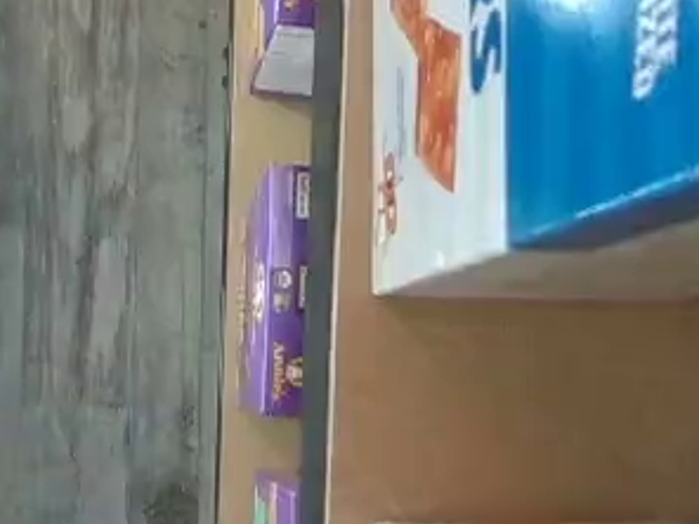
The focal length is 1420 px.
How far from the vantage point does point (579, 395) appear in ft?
1.097

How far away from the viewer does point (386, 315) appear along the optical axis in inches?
13.01

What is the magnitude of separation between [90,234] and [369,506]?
735 mm

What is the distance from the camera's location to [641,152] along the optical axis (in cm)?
14.4

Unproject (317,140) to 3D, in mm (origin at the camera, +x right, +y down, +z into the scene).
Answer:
(-8, -33, 390)

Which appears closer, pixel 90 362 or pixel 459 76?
pixel 459 76

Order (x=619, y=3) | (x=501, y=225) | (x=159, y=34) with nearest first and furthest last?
1. (x=619, y=3)
2. (x=501, y=225)
3. (x=159, y=34)

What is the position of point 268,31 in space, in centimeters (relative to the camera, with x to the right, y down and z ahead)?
(-4.7, -13.3, 84.7)

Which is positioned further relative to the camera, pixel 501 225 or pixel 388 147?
pixel 388 147

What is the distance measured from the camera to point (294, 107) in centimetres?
98.8

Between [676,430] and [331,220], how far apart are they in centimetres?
10.1

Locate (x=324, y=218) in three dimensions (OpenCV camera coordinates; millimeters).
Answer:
(-6, -11, 369)

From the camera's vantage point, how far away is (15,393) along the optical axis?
1016 millimetres

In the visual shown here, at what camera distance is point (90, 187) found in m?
1.036

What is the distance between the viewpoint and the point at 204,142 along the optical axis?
1.050 meters

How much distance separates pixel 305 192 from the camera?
2.584ft

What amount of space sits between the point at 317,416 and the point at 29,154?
708mm

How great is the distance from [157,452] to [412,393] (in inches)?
28.34

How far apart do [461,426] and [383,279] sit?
4.1cm

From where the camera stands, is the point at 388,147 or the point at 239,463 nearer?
the point at 388,147

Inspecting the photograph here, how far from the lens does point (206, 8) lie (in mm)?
1059

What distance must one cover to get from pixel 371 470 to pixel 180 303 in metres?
0.721

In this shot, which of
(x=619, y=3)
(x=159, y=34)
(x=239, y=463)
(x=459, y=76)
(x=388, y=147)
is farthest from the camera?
(x=159, y=34)
